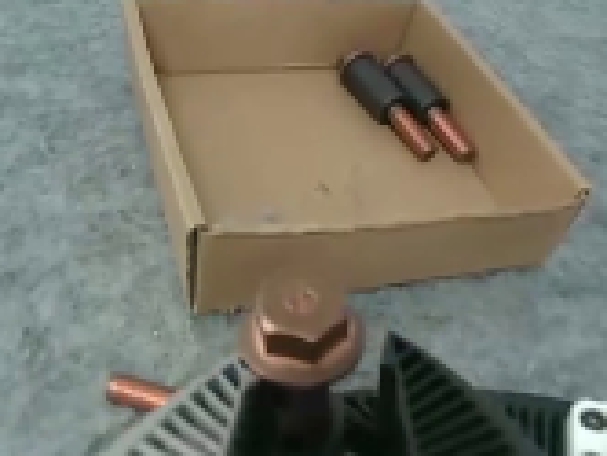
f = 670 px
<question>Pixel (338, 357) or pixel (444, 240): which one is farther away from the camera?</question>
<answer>Pixel (444, 240)</answer>
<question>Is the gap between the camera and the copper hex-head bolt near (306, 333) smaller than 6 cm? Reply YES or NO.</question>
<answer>NO</answer>
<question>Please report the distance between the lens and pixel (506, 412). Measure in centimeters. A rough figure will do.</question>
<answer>Approx. 10 cm</answer>
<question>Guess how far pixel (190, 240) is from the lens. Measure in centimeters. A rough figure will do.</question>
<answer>Approx. 24 cm</answer>
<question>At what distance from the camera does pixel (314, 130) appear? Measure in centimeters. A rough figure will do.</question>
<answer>Approx. 37 cm</answer>
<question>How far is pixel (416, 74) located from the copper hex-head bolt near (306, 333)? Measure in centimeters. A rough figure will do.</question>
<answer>Approx. 30 cm</answer>
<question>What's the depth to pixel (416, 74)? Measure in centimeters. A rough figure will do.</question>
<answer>Approx. 38 cm</answer>
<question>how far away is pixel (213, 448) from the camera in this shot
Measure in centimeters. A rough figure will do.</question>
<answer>Approx. 9 cm</answer>
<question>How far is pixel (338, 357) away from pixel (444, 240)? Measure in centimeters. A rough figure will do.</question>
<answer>Approx. 17 cm</answer>
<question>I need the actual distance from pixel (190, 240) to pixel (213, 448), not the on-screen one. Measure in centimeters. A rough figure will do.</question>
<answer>Approx. 15 cm</answer>
